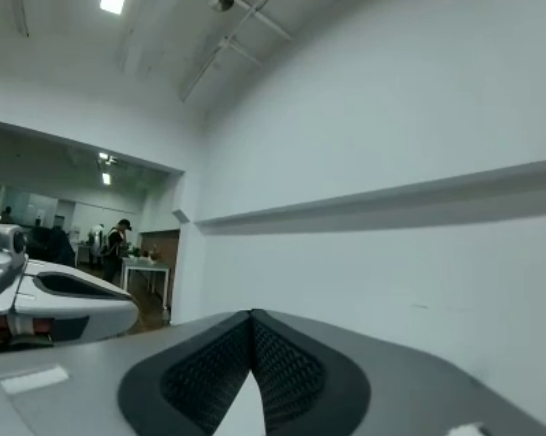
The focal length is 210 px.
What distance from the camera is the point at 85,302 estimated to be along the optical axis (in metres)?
0.114

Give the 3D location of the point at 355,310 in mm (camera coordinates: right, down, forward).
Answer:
(425, 478, 981)

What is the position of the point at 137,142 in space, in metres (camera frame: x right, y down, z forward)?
(-1.664, -0.930, 2.133)

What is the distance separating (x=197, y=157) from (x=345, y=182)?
89.85 inches

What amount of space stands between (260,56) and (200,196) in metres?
1.742

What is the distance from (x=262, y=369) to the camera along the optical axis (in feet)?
0.313

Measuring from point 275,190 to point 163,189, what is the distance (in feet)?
14.163

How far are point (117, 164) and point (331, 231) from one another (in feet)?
17.195

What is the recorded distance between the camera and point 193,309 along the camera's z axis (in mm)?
2373

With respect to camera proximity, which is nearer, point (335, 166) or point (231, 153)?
point (335, 166)

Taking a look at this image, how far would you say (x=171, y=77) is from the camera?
7.451 ft

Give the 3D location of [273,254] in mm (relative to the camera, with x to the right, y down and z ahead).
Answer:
(1, 278, 1528)

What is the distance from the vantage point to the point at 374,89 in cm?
91.1

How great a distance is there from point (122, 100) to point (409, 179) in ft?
9.999

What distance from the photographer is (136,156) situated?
2.120 meters

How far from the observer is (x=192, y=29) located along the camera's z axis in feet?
5.108

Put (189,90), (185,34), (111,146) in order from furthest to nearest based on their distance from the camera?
1. (189,90)
2. (111,146)
3. (185,34)

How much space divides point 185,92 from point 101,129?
1.220 metres

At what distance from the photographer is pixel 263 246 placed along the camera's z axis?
5.345 ft

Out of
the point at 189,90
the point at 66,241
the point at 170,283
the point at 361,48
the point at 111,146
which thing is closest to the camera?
the point at 361,48

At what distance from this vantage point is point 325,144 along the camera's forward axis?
1124mm

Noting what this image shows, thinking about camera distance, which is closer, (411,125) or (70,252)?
(411,125)

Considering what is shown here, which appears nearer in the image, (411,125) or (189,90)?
(411,125)
